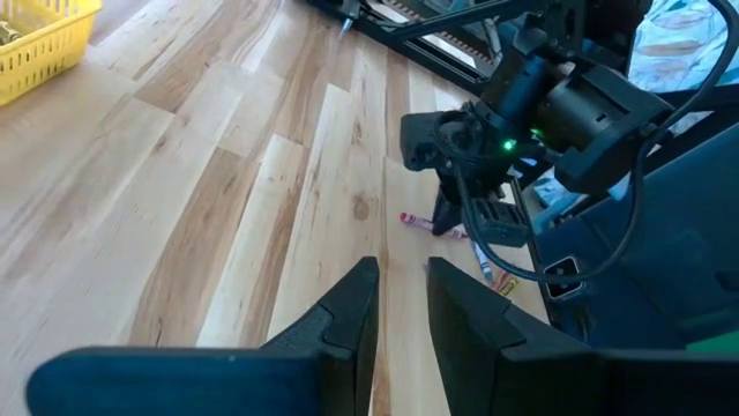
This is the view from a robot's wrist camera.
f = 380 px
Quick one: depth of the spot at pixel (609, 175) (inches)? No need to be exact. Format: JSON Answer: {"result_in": 11}
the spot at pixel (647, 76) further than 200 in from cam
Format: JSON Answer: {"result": false}
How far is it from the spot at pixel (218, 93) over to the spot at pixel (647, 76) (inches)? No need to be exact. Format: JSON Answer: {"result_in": 96}
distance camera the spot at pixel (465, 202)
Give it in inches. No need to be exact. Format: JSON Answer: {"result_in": 13}
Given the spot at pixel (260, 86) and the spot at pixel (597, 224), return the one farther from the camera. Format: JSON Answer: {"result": "spot at pixel (597, 224)"}
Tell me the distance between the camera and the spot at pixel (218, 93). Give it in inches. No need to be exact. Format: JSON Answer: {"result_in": 16}
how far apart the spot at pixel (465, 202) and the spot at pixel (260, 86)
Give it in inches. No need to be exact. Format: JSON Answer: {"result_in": 11}
